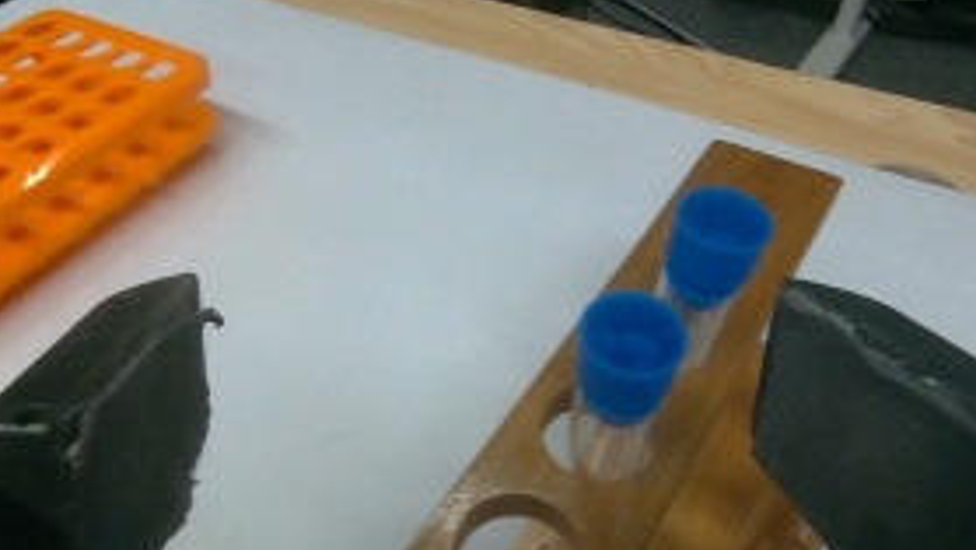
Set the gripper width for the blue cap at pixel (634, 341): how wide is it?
1.5 cm
